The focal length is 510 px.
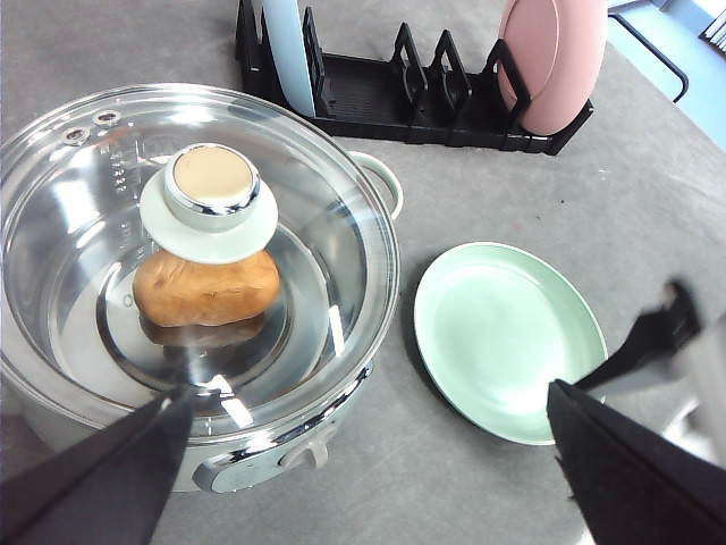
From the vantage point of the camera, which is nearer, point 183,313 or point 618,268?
point 183,313

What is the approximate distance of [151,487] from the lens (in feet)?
0.33

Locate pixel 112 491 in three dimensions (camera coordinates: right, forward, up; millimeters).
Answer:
(-45, 89, -38)

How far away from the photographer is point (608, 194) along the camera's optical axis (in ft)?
2.26

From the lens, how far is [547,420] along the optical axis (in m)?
0.48

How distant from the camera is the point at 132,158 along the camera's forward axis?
0.35m

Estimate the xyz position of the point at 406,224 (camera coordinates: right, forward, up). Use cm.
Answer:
(3.1, 55.4, 5.1)

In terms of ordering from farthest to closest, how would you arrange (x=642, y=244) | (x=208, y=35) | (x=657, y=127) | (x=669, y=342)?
1. (x=657, y=127)
2. (x=642, y=244)
3. (x=208, y=35)
4. (x=669, y=342)

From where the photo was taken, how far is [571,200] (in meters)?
0.66

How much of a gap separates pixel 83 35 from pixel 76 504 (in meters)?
0.60

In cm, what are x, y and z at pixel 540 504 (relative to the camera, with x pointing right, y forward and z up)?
(13.8, 43.8, -19.7)

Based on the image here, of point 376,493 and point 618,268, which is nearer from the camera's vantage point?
point 376,493

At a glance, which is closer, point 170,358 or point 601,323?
point 170,358

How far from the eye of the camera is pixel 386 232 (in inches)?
13.88

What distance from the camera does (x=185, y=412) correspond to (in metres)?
0.12

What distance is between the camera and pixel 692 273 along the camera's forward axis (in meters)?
0.66

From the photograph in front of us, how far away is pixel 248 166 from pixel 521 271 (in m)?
0.37

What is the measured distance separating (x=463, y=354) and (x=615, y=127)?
1.623ft

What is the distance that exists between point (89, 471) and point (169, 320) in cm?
28.2

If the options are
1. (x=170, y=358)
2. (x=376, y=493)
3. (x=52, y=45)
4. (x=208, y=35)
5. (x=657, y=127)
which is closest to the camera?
(x=170, y=358)

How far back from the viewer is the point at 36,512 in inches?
2.90

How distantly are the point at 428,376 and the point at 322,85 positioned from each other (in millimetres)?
344

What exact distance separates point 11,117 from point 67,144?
0.726 feet
